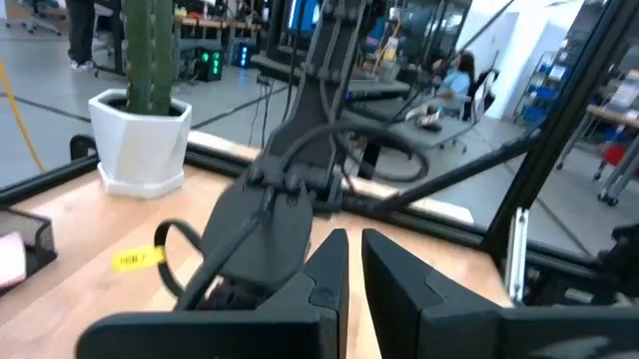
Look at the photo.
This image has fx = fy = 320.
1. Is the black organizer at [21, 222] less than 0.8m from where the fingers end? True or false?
true
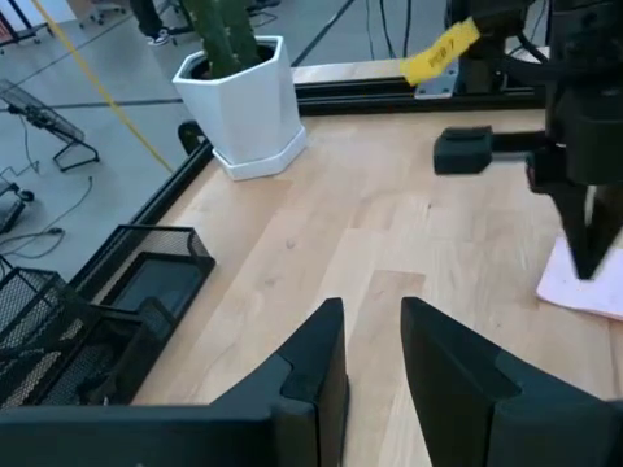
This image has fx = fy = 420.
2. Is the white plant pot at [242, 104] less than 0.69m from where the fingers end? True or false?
true
